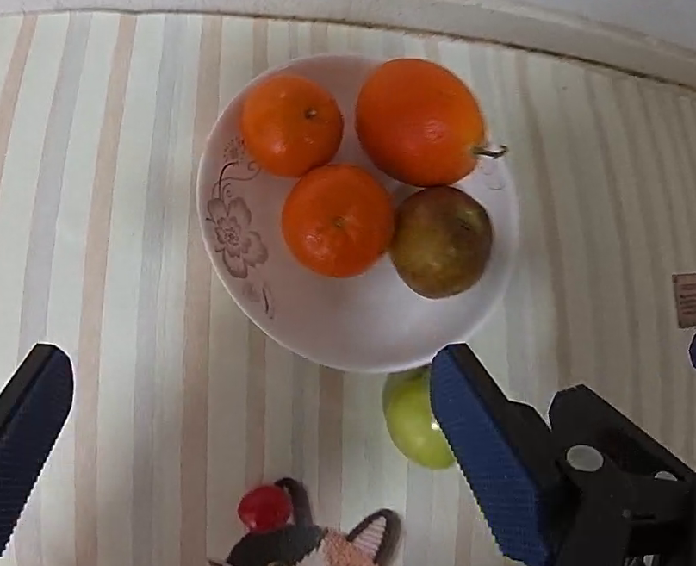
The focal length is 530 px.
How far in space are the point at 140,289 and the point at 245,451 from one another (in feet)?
0.378

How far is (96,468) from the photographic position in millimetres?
270

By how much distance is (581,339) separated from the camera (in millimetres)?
373

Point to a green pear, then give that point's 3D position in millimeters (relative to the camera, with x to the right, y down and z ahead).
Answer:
(407, 415), at (35, 74, 287)

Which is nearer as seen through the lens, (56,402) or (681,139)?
(56,402)

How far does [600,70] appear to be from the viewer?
1.446 feet

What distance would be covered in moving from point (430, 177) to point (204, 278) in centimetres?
14.6

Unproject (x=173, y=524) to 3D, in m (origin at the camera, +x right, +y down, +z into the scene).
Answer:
(-0.095, 0.145, 0.276)

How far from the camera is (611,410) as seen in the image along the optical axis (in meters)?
0.130

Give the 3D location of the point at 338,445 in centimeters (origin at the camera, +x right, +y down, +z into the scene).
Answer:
(-0.3, 9.9, 31.1)

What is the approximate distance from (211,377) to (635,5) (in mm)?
450

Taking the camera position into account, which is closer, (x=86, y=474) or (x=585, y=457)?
(x=585, y=457)

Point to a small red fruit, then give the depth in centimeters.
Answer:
(260, 506), 27.4 centimeters

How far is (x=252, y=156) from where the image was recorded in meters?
0.294

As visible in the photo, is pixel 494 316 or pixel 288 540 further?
pixel 494 316

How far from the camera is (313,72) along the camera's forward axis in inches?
12.72

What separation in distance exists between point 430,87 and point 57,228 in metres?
0.239

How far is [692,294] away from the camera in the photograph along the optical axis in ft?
1.378

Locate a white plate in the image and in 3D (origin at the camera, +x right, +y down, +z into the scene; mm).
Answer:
(365, 334), at (11, 30, 311)

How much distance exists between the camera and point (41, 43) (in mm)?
301
